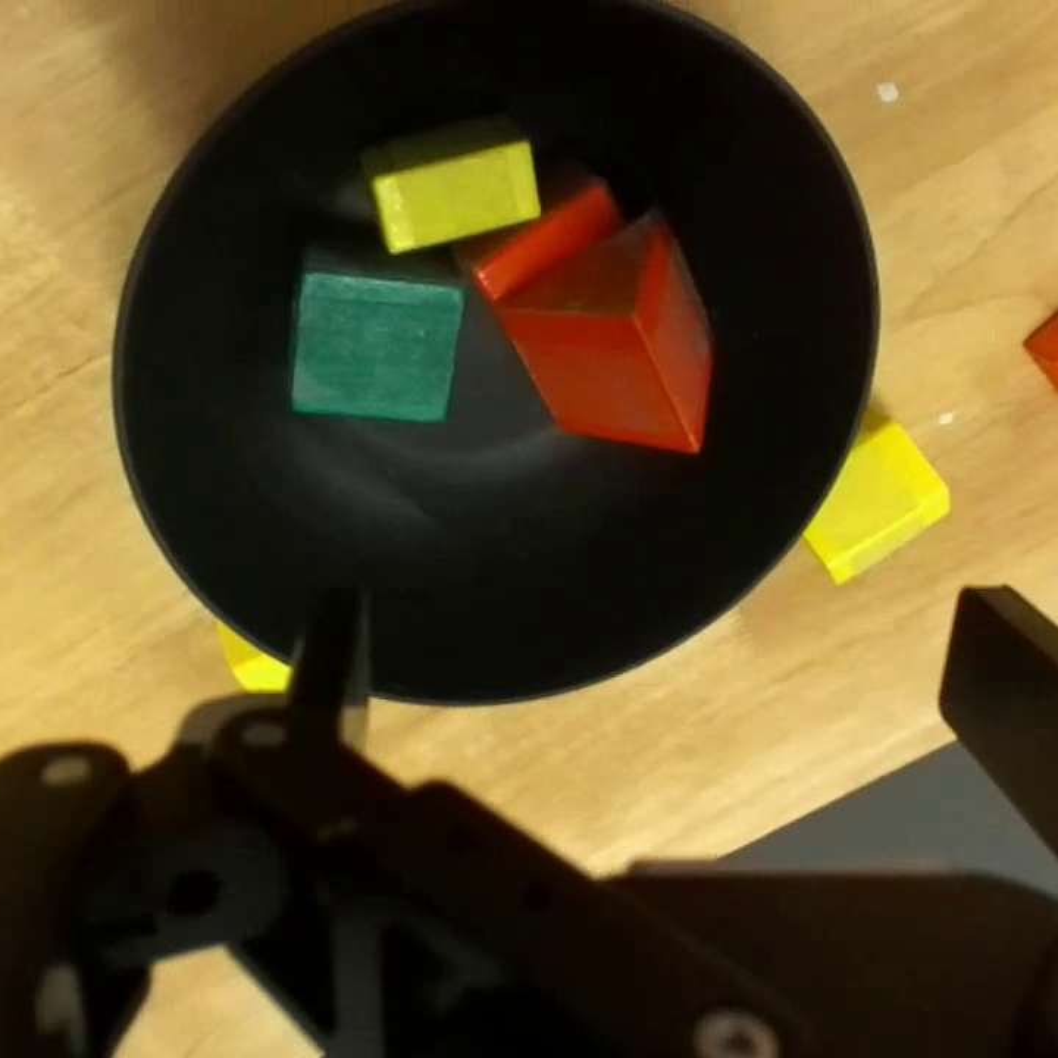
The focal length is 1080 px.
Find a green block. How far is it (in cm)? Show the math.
Position in the image: (378, 351)
Endpoints: (293, 329), (456, 355)
Apparent span = √((456 − 293)² + (355 − 329)²) = 165 px
True span ≈ 4.0 cm
Depth = focal length × true span / apparent span = 1080 × 4.0 / 165 = 26.2 cm
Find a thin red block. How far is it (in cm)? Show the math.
Position in the image: (554, 241)
Endpoints: (467, 271), (607, 190)
Apparent span = √((607 − 467)² + (271 − 190)²) = 162 px
True span ≈ 3.9 cm
Depth = focal length × true span / apparent span = 1080 × 3.9 / 162 = 26.0 cm
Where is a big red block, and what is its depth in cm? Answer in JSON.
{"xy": [612, 362], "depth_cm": 25.1}
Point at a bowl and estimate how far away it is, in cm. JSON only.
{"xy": [501, 588], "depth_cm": 30.3}
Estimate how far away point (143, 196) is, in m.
0.266
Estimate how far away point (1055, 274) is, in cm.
32.2
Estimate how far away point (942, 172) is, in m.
0.298
